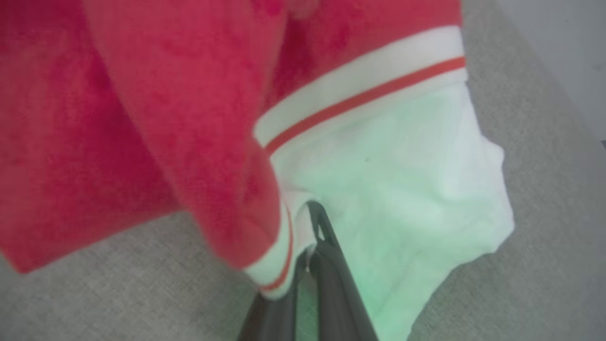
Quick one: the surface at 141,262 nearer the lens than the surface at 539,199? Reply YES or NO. YES
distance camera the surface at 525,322 About 13.5 centimeters
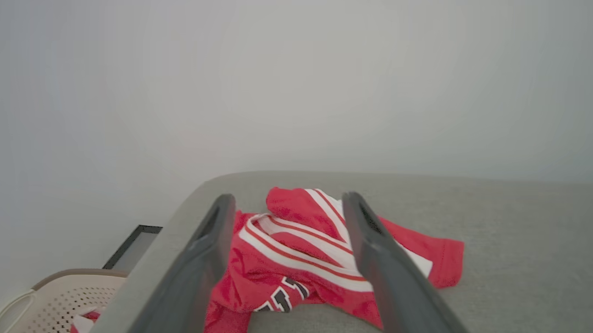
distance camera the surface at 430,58 About 47.1 centimeters
